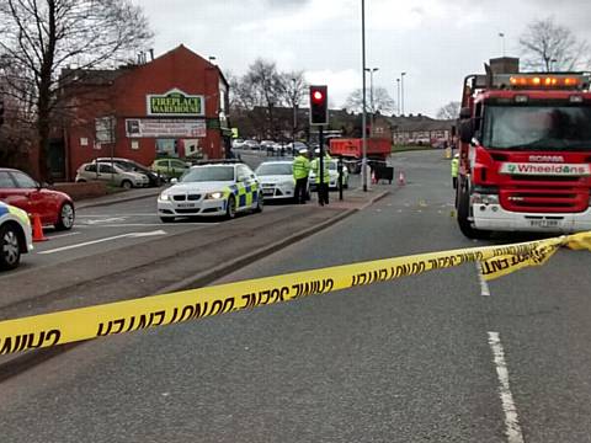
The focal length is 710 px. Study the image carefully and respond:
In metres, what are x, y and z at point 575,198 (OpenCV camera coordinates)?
(4.67, -0.38, 11.58)

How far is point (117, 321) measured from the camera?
4.14m

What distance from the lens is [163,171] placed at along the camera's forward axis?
41962 millimetres

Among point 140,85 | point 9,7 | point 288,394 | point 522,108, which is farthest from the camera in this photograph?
point 140,85

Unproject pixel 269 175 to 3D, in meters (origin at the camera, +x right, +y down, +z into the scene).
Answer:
(-0.89, -1.57, 24.10)

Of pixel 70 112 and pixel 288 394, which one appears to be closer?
pixel 288 394

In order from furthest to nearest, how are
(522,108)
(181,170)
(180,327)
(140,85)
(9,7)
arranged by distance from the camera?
(140,85)
(181,170)
(9,7)
(522,108)
(180,327)

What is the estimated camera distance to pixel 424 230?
1481cm

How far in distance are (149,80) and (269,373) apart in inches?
1918

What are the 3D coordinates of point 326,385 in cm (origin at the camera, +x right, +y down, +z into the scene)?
(22, 113, 485)

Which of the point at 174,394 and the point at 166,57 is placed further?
the point at 166,57

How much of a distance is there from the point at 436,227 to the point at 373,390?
11315 millimetres

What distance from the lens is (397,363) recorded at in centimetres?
533

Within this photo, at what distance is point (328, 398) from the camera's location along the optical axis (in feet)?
15.1

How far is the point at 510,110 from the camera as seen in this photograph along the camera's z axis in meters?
12.0

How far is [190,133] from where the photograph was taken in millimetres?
50930

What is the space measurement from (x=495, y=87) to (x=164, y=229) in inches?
304

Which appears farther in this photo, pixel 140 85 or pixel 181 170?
pixel 140 85

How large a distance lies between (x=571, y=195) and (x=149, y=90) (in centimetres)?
4353

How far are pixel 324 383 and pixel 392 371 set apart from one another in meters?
0.56

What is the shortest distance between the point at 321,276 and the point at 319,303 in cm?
224

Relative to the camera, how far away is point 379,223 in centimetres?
1682

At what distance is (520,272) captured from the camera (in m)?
9.42
